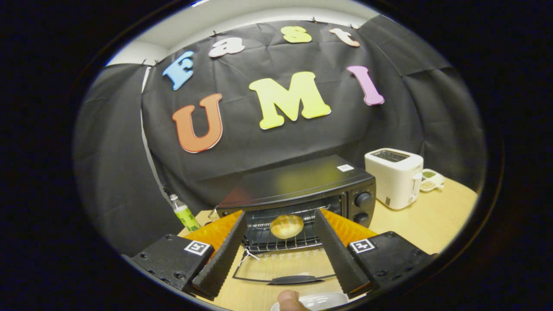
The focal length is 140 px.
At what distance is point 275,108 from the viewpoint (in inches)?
24.52

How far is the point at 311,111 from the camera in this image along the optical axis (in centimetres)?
61.4

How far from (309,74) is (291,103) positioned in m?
0.23

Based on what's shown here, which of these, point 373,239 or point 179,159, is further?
point 179,159

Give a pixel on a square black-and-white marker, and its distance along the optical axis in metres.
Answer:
(197, 247), 0.060 metres

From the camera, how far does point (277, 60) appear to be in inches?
23.44

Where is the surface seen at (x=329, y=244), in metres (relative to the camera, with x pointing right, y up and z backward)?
(0.040, -0.077, -0.090)

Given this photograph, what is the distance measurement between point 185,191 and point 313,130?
2.495 feet

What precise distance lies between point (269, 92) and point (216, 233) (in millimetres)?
697

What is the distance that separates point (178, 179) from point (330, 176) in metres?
0.76

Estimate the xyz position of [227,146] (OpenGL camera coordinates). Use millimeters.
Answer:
(-246, 77, -623)

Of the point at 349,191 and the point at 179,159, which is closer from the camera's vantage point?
the point at 349,191

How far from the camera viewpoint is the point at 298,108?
0.62 m

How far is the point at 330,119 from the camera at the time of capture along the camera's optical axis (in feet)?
1.99

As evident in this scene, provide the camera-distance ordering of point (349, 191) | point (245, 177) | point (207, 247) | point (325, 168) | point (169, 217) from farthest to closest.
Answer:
point (169, 217) > point (245, 177) > point (325, 168) > point (349, 191) > point (207, 247)

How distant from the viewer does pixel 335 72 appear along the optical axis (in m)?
0.59

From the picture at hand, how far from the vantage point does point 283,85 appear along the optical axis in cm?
61.6

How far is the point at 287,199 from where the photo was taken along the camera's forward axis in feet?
0.77
